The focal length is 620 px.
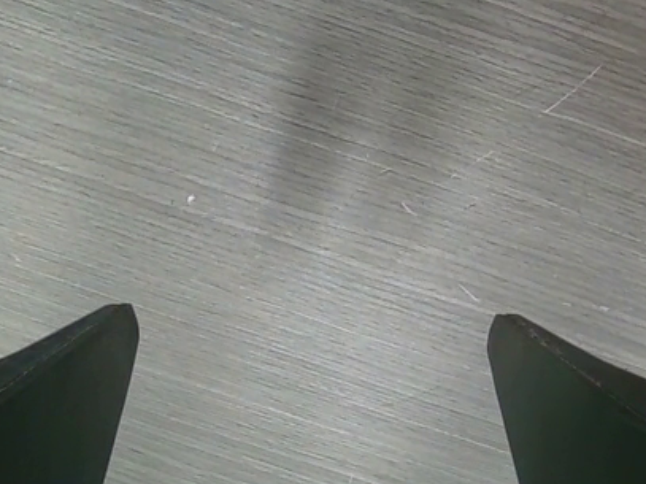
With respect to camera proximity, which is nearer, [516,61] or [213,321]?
[516,61]

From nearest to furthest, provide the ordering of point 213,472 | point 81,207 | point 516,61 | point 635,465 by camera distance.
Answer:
point 635,465
point 516,61
point 81,207
point 213,472

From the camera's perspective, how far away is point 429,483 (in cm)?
31.0

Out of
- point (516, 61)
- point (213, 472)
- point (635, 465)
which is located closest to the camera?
point (635, 465)

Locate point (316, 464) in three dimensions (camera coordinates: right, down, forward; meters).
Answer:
(-0.003, 0.112, 0.312)

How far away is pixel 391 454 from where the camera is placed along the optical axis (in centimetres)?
30.7

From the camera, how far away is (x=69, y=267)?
0.292m

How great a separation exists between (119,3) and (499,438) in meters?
0.261

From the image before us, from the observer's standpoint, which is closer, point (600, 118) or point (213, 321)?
point (600, 118)

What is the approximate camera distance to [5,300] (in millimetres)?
300

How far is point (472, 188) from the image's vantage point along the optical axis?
10.50 inches

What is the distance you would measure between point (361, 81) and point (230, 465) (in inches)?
7.89

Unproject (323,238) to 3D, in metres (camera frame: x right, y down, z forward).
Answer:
(0.000, -0.001, 0.278)

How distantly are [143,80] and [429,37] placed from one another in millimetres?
121

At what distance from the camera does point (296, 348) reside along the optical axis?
0.967 feet

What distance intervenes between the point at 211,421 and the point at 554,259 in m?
0.181

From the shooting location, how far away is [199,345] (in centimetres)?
29.8

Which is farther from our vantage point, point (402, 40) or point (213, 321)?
point (213, 321)

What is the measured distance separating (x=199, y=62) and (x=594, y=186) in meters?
0.174

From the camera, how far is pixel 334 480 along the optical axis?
314mm

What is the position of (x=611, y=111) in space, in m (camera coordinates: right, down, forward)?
(0.118, -0.053, 0.254)

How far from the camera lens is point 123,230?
11.21 inches

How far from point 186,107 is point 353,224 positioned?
88 mm
